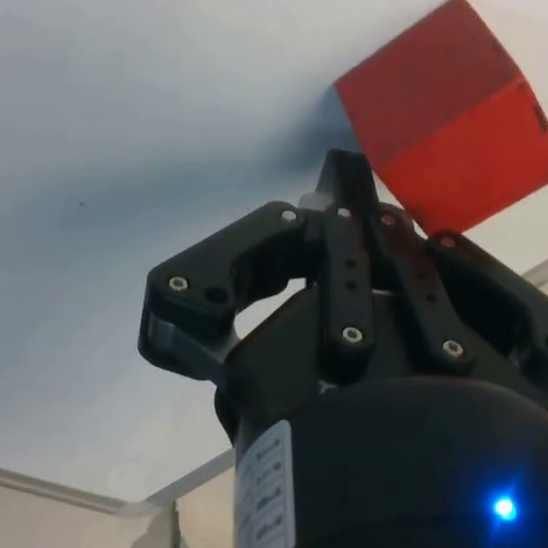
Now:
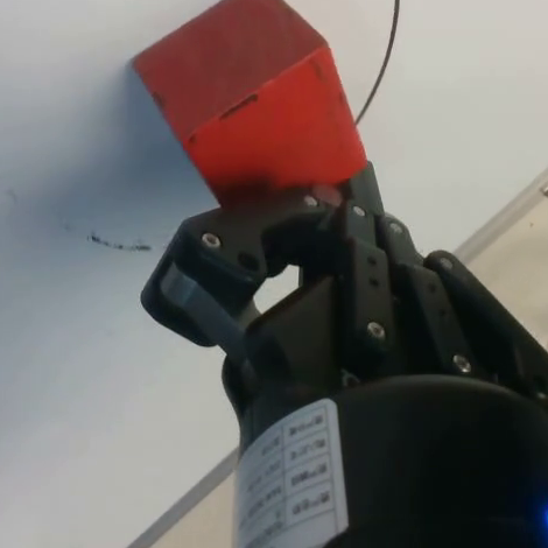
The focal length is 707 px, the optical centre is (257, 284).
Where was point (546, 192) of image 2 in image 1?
out of view
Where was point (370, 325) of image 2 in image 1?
moved
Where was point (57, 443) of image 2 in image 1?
hidden
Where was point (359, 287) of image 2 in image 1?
moved
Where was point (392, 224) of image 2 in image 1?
moved
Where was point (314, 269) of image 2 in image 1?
moved
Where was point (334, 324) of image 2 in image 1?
moved
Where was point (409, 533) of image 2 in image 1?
on the gripper
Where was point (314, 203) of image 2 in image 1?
moved
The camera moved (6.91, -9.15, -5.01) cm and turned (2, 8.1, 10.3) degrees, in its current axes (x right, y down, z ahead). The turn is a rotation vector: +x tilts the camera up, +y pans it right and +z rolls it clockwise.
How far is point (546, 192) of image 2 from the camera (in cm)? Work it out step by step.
In image 1: out of view, so can't triangulate
Depth by eye ~ 35.7 cm
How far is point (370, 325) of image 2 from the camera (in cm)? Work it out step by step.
In image 1: it moved, so can't triangulate
Depth by eye ~ 14.3 cm
